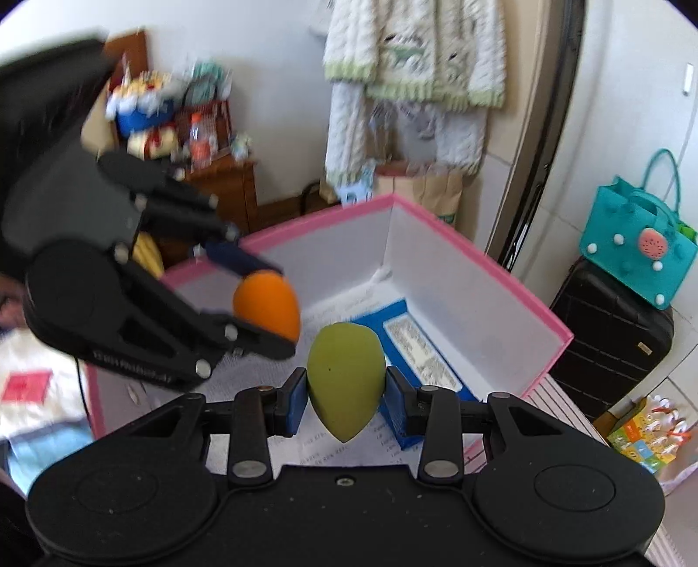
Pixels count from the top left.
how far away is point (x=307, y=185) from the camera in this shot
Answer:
The distance between the camera and point (x=307, y=185) comes out to 146.8cm.
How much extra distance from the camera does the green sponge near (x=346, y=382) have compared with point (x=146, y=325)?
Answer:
The green sponge near (x=346, y=382) is more remote from the camera than point (x=146, y=325) by 3.2cm.
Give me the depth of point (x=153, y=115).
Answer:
The distance between the camera and point (x=153, y=115) comes out to 76.3cm.
